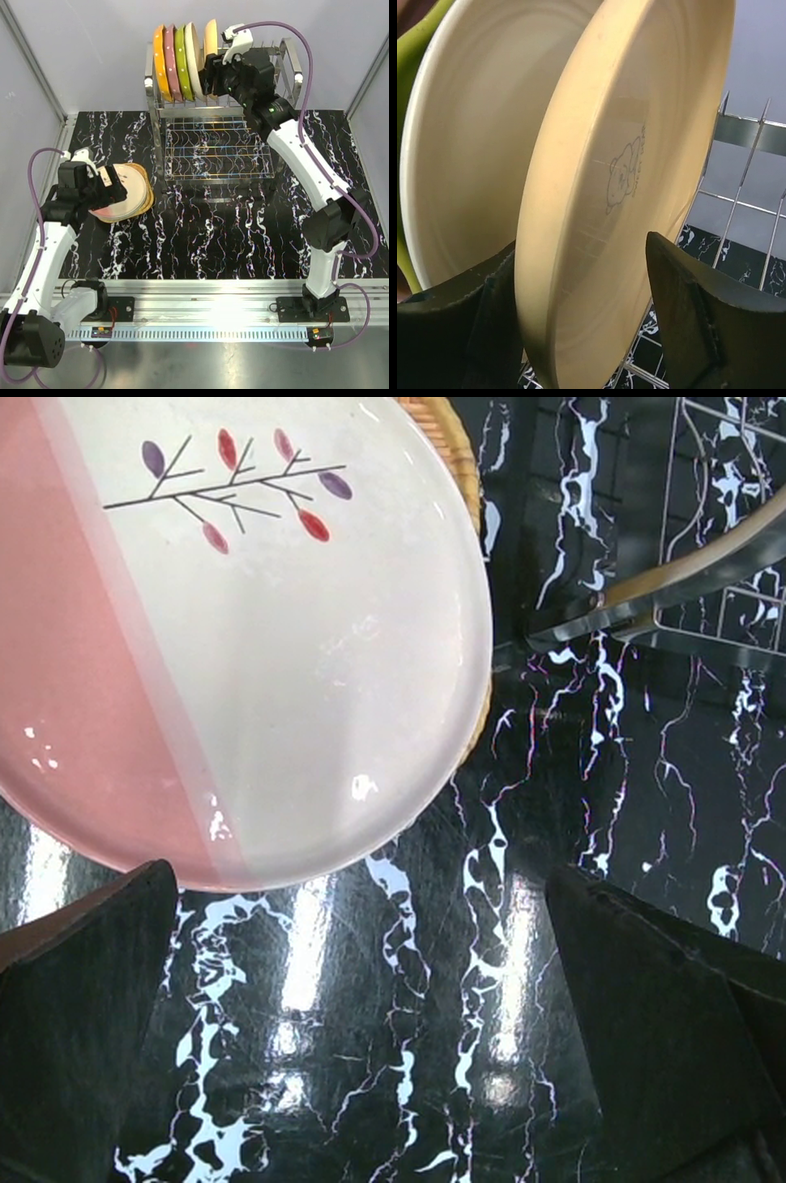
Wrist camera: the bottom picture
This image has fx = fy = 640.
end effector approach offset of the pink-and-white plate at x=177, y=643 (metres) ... 0.106
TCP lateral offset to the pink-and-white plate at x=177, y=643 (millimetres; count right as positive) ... -69
